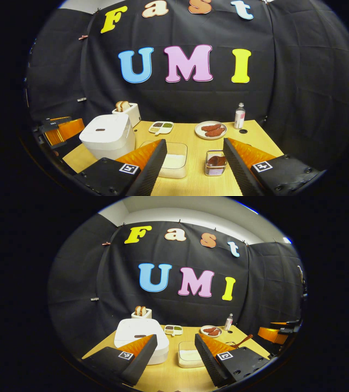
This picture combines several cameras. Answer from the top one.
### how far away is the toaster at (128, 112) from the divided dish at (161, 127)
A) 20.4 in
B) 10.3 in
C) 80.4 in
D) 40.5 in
B) 10.3 in

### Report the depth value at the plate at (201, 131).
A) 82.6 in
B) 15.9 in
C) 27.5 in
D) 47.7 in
C) 27.5 in

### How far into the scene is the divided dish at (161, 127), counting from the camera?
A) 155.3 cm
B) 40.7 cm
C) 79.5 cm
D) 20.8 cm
C) 79.5 cm

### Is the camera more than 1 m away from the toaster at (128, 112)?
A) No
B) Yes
A) No

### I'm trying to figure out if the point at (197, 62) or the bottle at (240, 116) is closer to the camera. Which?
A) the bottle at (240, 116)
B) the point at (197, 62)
A) the bottle at (240, 116)

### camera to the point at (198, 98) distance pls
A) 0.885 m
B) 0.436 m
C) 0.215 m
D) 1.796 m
A) 0.885 m

